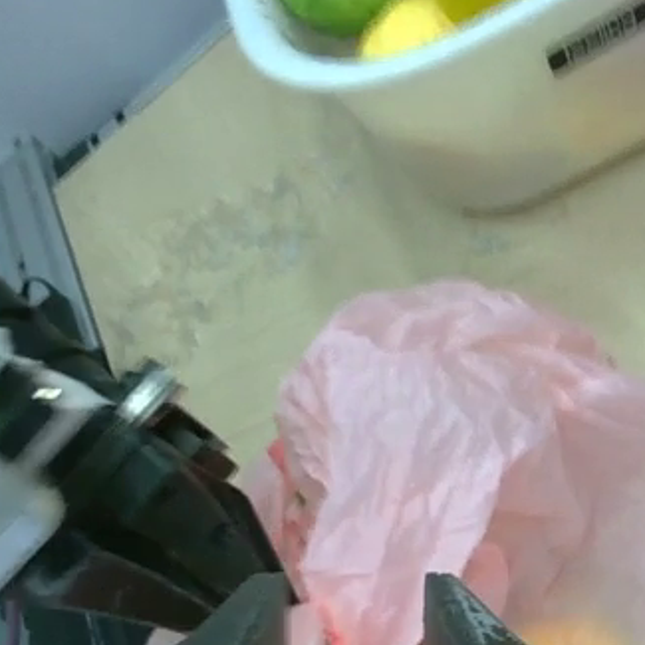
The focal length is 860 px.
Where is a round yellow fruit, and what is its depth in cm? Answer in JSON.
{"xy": [391, 26], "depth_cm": 39.6}
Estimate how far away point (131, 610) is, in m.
0.260
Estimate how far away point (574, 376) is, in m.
0.316
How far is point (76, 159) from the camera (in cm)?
73.0
